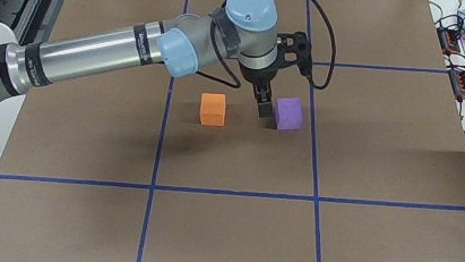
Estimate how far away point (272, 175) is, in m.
1.037
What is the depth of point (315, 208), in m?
0.991
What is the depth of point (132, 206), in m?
0.994
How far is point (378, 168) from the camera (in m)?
1.049
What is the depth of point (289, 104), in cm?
107.9
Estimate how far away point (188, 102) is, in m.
1.153
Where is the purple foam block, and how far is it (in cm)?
(289, 110), 107.2 cm
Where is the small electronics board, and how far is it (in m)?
(458, 68), 1.299 m
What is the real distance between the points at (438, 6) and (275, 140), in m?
0.855
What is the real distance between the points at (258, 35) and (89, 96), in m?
0.683
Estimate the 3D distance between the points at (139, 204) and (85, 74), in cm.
39.9
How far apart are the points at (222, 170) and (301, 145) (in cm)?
21.6
